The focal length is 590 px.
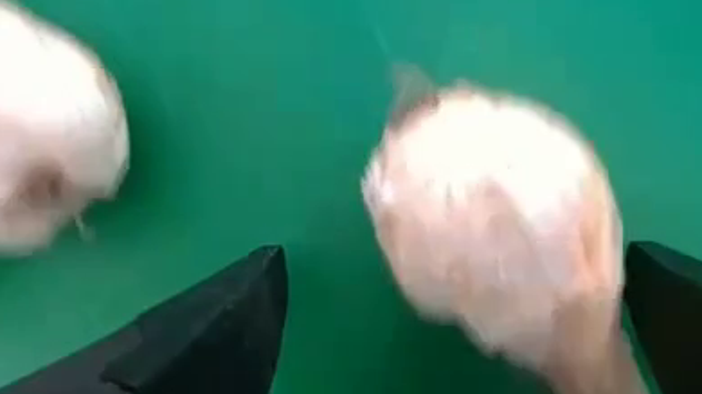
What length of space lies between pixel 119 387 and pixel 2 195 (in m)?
0.06

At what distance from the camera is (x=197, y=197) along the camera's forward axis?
0.428 ft

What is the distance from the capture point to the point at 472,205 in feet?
0.30

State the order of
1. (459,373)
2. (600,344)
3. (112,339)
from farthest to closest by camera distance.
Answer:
1. (459,373)
2. (600,344)
3. (112,339)

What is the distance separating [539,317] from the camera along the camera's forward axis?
0.10 m

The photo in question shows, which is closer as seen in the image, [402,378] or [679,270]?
[679,270]

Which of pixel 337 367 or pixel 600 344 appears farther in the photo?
pixel 337 367

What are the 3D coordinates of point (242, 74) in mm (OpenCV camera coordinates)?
(-24, -28, 133)

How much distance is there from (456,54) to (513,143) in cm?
3.9

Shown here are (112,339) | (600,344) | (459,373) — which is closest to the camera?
(112,339)

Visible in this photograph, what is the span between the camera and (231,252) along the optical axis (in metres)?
0.13

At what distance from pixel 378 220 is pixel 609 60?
0.213 ft

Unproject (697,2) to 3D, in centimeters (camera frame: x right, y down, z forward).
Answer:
(7.6, -4.3, 12.1)

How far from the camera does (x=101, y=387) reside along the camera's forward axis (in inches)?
2.52

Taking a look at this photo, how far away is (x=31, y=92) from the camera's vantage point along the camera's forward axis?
4.11 inches

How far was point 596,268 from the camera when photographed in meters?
0.10

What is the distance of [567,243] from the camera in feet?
0.30

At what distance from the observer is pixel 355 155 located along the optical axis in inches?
5.02

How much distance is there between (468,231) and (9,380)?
4.12 inches

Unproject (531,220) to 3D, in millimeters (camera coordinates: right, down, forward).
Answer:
(29, 4, 91)

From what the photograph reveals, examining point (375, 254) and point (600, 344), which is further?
point (375, 254)

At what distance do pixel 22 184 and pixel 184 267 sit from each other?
36mm

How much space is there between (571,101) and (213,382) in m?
0.09
